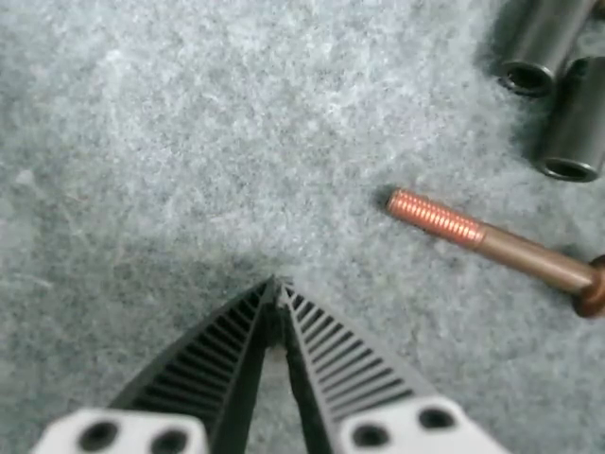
- How much more remote from the camera is pixel (241, 220) than pixel (230, 395)? Answer in a sentence.
- My estimate is 4.8 centimeters.
- How much more remote from the camera is pixel (55, 56) than pixel (426, 438)? Answer in a sentence.
- My estimate is 6.9 centimeters.
- Length of the straight line joining pixel (426, 438) and pixel (230, 395)? Tell me briefly.
- 3.8 centimeters
- Say the depth of pixel (49, 358). Answer in a sentence.
- It's 13.1 centimeters away.
- Estimate the camera's range to pixel (445, 205). Tell me briefly.
- Around 13.2 centimeters.
- What's the depth of pixel (225, 154) in this frame? Tell me briefly.
- 13.4 centimeters, roughly.
